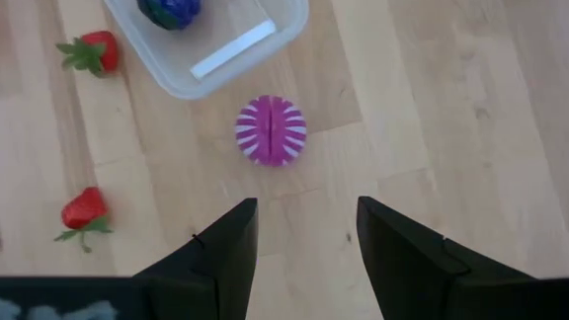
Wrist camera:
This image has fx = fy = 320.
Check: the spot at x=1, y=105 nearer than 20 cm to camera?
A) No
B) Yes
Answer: A
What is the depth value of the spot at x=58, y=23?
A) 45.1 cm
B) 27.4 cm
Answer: B
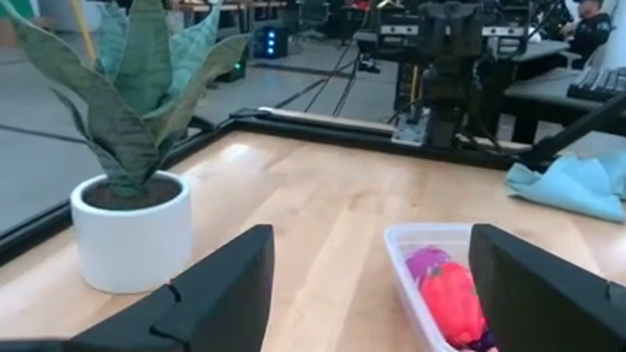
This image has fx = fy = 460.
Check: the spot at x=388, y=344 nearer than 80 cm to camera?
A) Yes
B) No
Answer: A
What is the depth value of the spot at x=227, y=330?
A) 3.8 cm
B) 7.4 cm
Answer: B
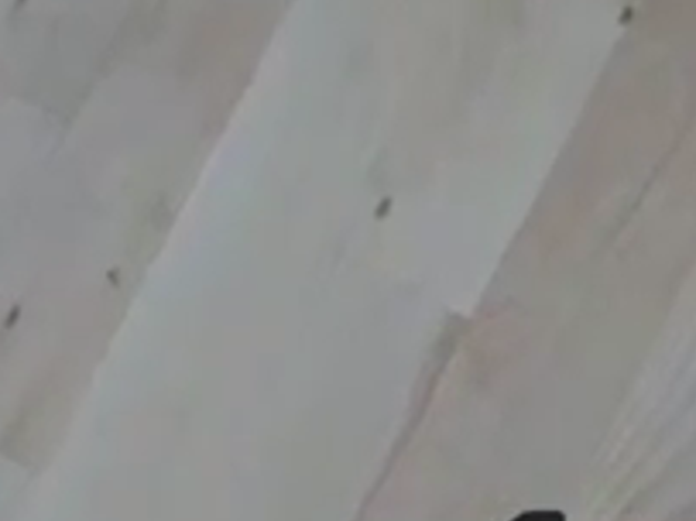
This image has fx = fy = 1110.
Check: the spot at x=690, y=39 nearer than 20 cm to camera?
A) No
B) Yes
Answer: A
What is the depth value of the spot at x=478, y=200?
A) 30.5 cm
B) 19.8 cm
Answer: A
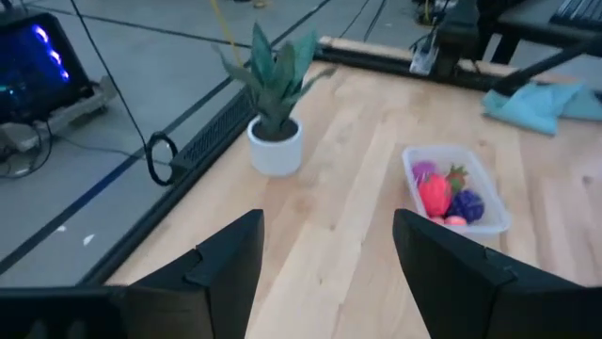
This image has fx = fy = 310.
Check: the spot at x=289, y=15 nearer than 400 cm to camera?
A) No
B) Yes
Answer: B
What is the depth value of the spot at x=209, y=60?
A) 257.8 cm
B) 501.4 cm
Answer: A
